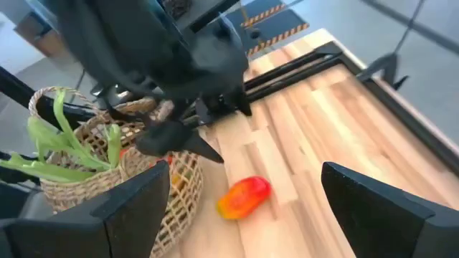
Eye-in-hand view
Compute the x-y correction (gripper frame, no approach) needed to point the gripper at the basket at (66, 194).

Move 28.5 centimetres to the left and 18.3 centimetres down.

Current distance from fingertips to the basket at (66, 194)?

Distance is 41.0 centimetres.

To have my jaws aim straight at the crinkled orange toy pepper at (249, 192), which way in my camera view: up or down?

I'd say down.

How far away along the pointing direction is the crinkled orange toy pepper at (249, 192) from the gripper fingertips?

29.1 centimetres.

